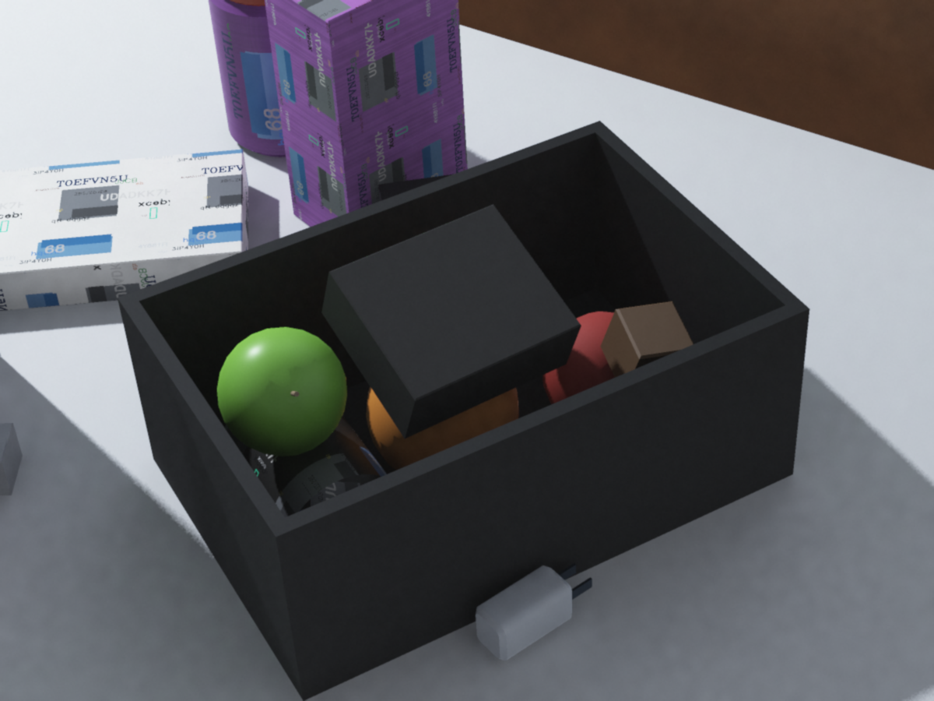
At what distance from the camera does the box at pixel (449, 319) appear?
A. 16 inches
B. 24 inches
C. 37 inches
C. 37 inches
Work out how far the block at pixel (643, 336) is from the camera's viewpoint.
A. 70 inches
B. 38 inches
B. 38 inches
Is the spot at (613, 302) further back in the scene than the plug at pixel (527, 611)?
A. Yes
B. No
A. Yes
Compute the depth of the spot at (282, 477) in camera coordinates.
A. 37 inches
B. 23 inches
A. 37 inches
